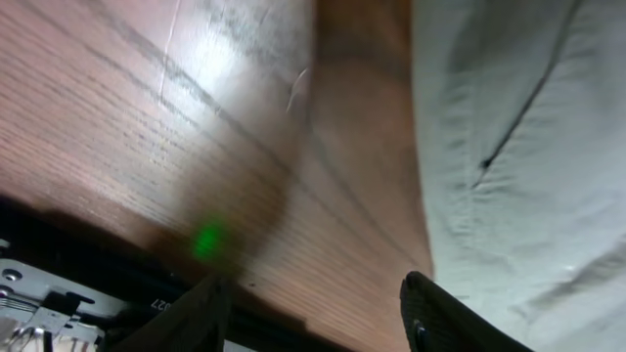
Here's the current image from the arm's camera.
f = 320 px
### How far back from the lens is the shorts at (x=528, y=147)?
0.153 m.

### Estimate, in the real 3D scene, the distance from the spot at (x=403, y=330) to the shorts at (x=528, y=147).
0.187 m.

### Of the two, the spot at (x=457, y=328) and the spot at (x=418, y=268), which one is farther back?
The spot at (x=418, y=268).

### How distant is the spot at (x=602, y=32) from the spot at (x=457, y=328)?
0.131 m.

